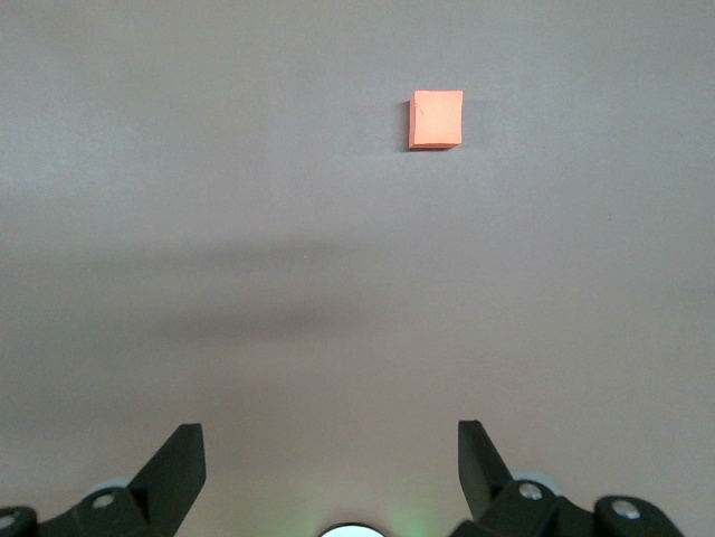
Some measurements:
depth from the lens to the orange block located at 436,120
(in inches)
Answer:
I'd say 21.2 inches.
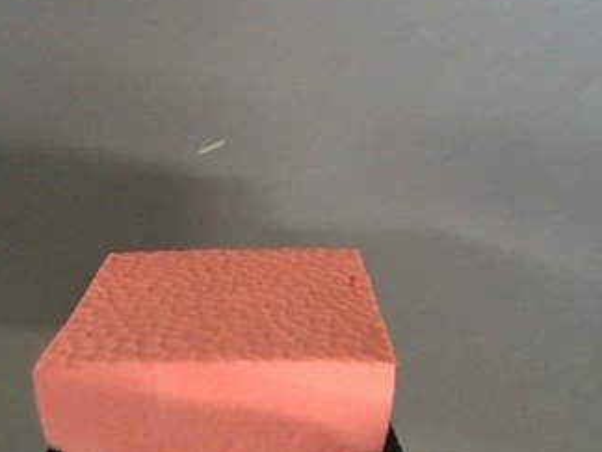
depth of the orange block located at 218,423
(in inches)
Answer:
I'd say 4.7 inches.
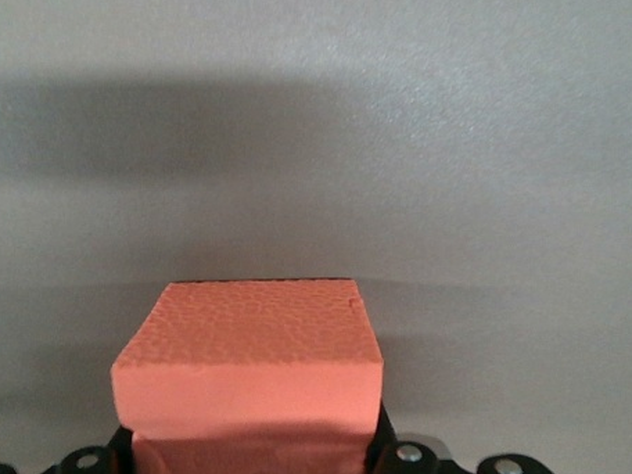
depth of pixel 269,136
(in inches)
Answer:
I'd say 6.1 inches.
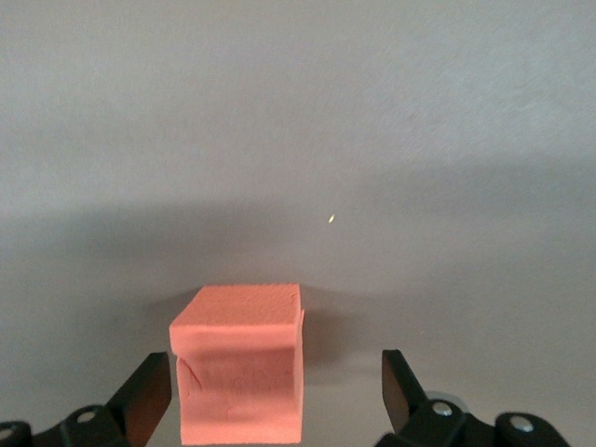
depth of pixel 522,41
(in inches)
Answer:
I'd say 7.4 inches.
